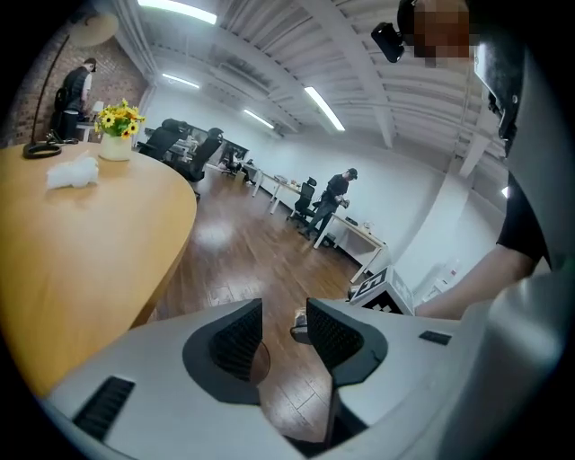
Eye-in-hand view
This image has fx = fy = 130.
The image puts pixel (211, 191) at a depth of 2.54 m.
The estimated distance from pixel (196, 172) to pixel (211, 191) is 0.99 m.
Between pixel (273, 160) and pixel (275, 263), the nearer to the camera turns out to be pixel (275, 263).
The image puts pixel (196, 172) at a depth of 1.60 m.
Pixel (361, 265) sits 2.72 m from the camera.
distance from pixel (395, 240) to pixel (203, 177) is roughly 3.57 m
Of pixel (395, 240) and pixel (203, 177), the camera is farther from pixel (395, 240).
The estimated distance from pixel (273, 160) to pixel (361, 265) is 4.75 m.
